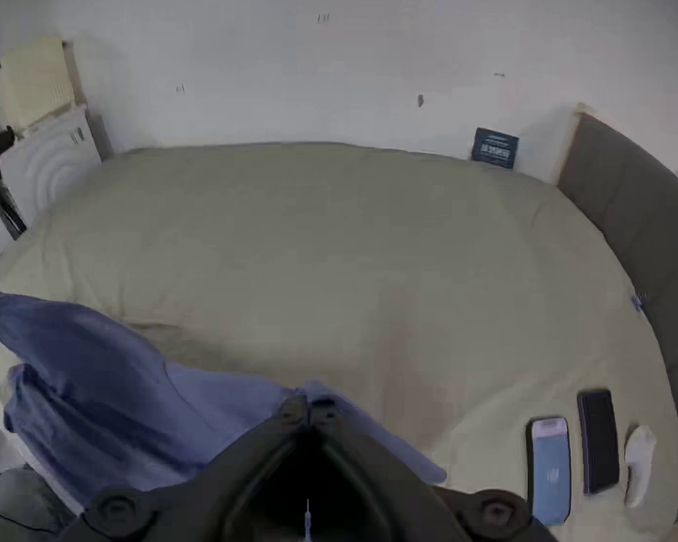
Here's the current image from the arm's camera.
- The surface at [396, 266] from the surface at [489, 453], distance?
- I'd say 0.324 m.
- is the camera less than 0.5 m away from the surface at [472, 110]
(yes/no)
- No.
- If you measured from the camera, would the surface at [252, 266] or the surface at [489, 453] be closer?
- The nearer one is the surface at [489, 453].
